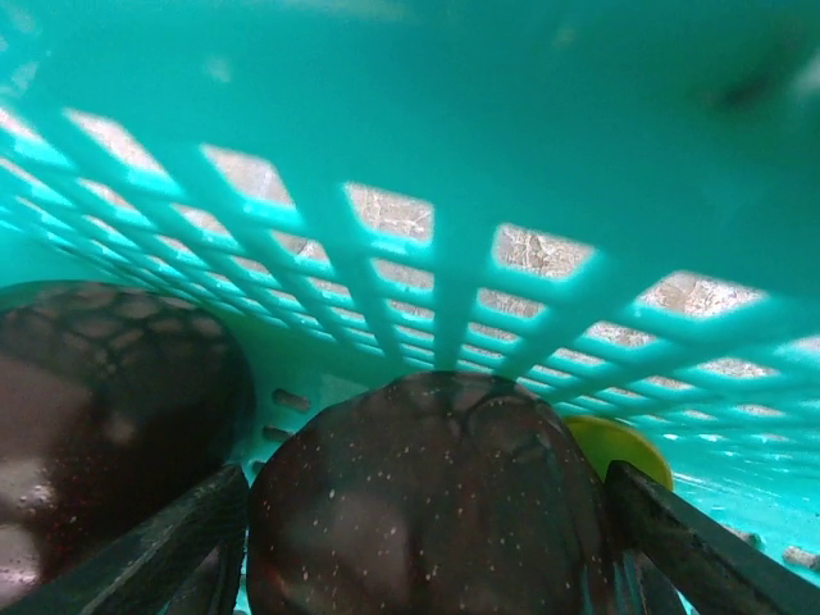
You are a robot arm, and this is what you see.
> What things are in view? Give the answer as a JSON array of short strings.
["teal basket with holes", "dark speckled object between the gripper fingers", "dark shiny object on the left", "yellow-green object", "black gripper fingers"]
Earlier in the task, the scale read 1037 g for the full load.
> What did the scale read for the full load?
The scale read 1037 g.
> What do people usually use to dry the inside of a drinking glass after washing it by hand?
A tea towel
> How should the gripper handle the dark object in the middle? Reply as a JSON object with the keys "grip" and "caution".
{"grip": "close gently on both sides and lift slowly", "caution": "the surface looks smooth and may slip, and squeezing hard could damage it"}
> Measure the sideways offset of the yellow fruit near (x=615, y=442) from the jaws. In mm, please. Number only. Count left as positive.
-39
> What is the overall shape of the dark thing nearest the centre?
Rounded
> I want to know how far the dark brown fruit near (x=424, y=538) is from the camera. In mm, please. Number only.
69
> From this vantage point, how far off is the yellow fruit near (x=615, y=442)? In mm, please. Number only.
102
